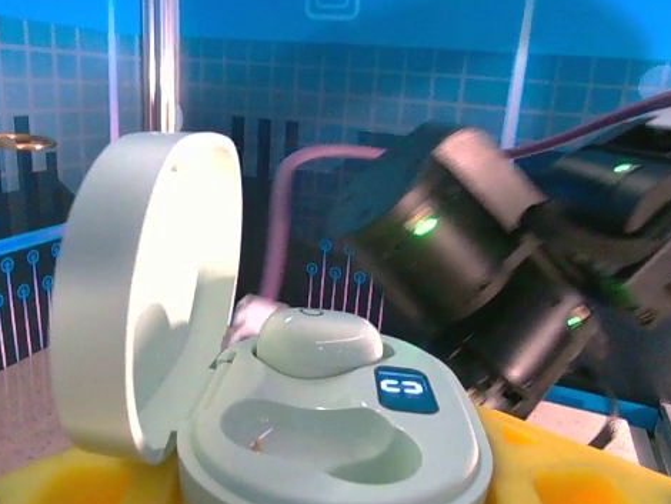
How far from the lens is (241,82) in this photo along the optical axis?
785 millimetres

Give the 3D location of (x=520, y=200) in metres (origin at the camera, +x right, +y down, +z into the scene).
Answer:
(0.073, -0.020, 0.221)

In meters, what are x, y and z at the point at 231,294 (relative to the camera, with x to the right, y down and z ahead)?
(-0.020, 0.008, 0.105)

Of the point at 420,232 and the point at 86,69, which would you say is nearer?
the point at 420,232

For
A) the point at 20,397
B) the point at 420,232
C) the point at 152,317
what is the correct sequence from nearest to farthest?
1. the point at 152,317
2. the point at 420,232
3. the point at 20,397

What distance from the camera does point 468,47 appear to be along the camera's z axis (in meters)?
0.67

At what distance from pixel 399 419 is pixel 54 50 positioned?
0.72 metres

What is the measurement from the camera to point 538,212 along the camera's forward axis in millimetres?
220

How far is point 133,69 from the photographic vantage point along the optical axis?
2.553ft

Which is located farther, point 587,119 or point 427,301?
point 587,119

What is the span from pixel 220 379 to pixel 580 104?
2.207 feet

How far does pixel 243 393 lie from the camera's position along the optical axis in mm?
74

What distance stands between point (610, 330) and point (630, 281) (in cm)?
54.2

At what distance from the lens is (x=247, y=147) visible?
808 mm

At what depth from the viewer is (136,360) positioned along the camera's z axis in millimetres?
68

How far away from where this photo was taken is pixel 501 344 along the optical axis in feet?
0.75
